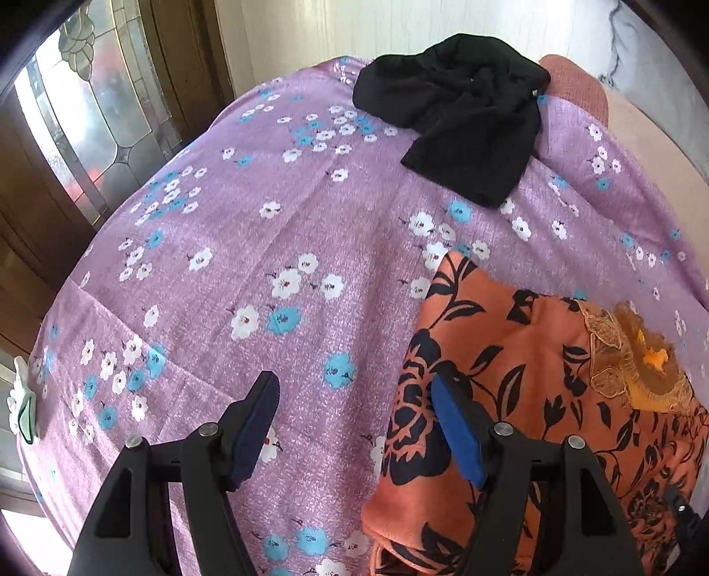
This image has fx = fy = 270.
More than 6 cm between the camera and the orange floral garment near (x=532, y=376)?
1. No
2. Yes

2.

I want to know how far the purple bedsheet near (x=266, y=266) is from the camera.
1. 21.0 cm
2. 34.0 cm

1.

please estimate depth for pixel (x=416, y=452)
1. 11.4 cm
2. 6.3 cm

1.

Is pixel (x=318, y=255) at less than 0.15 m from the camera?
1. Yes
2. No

2.

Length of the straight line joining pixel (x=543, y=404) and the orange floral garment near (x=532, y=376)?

2.2 cm

